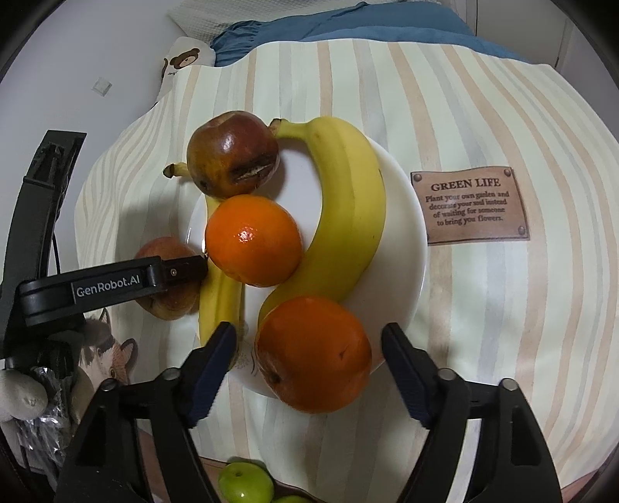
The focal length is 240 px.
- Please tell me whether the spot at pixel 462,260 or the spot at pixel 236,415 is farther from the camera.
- The spot at pixel 236,415.
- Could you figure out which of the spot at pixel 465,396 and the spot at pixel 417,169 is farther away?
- The spot at pixel 417,169.
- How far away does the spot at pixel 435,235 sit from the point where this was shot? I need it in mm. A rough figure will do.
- 120 millimetres.
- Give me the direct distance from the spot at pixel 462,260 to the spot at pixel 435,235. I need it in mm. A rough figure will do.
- 21 millimetres.
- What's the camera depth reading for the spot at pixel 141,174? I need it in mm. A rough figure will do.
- 219 millimetres.
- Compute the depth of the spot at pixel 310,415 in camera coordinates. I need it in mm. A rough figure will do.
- 142 millimetres.
